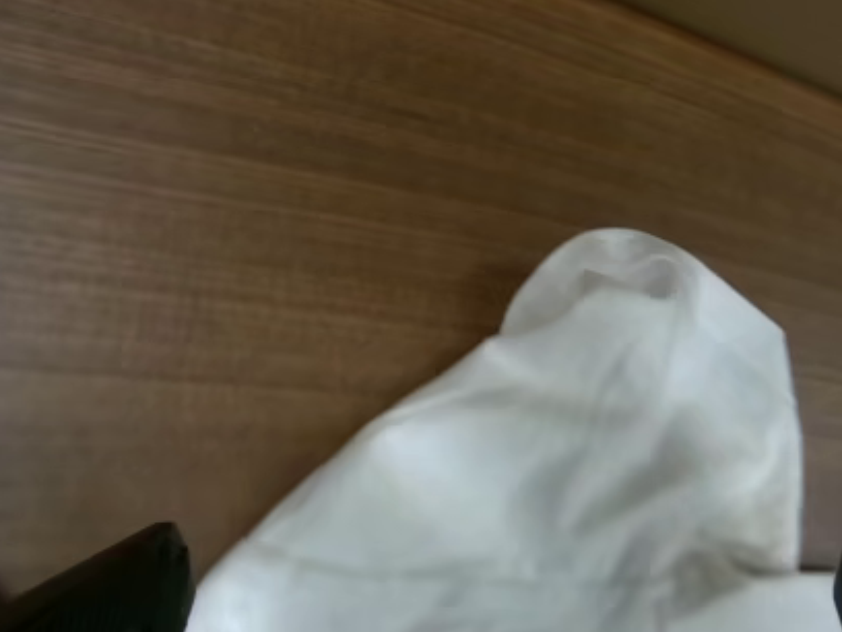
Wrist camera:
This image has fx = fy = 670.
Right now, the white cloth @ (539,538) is 6 inches from the gripper tips.
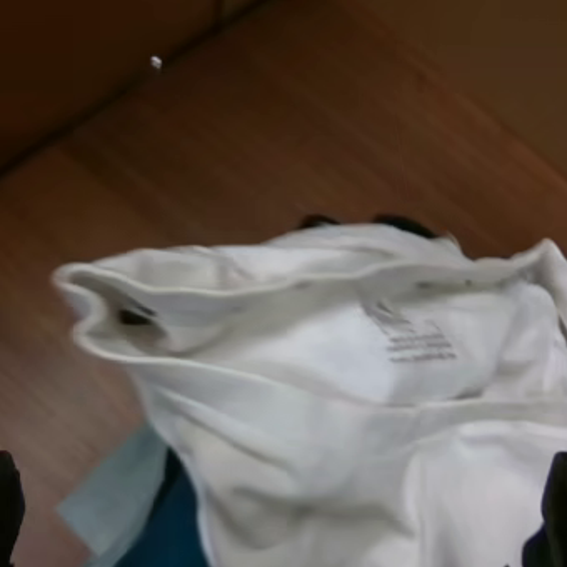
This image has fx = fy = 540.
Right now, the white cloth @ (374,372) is 3 inches from the gripper tips.
